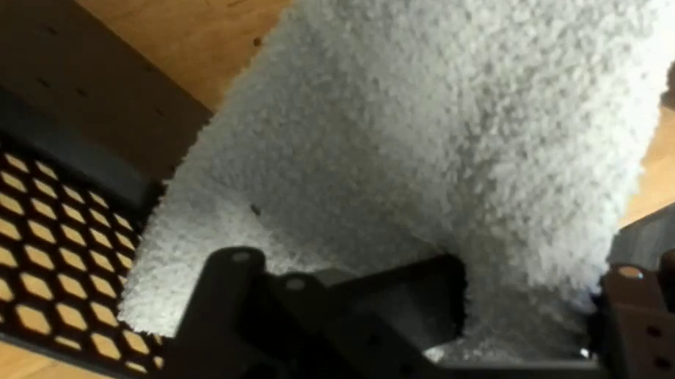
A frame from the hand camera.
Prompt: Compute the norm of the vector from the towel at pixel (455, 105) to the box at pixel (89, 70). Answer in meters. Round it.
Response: Estimated: 0.16 m.

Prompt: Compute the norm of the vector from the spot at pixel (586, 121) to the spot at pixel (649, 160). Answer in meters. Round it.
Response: Estimated: 0.47 m.

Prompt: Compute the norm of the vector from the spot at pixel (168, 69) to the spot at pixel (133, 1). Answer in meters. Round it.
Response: Estimated: 0.04 m.

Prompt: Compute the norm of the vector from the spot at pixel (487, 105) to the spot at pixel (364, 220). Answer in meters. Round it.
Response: Estimated: 0.04 m.

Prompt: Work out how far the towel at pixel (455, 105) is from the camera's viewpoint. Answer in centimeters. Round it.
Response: The camera is 13 cm from the towel at pixel (455, 105).

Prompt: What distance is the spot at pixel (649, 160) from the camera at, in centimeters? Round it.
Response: 51 cm.

